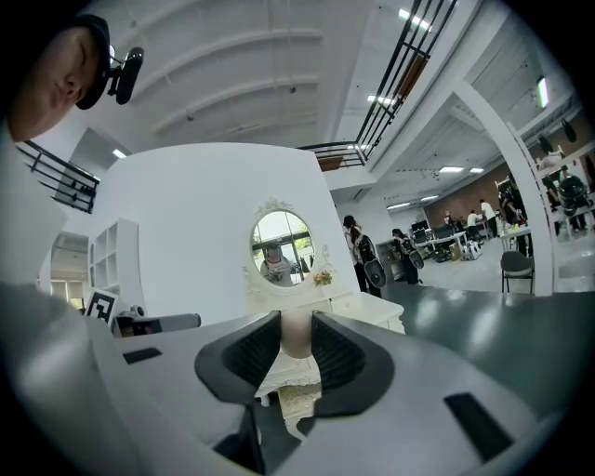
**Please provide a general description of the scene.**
The photo shows a bright, spacious indoor area with white walls, a high ceiling and dark railings on an upper level. An ornate cream-coloured piece of furniture stands ahead, and part of a person's face appears at the upper left. Several people are gathered around work tables in the background on the right.

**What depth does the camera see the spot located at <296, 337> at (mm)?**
105 millimeters.

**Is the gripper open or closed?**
Partly open.

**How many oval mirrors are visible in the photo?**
There is one oval mirror visible.

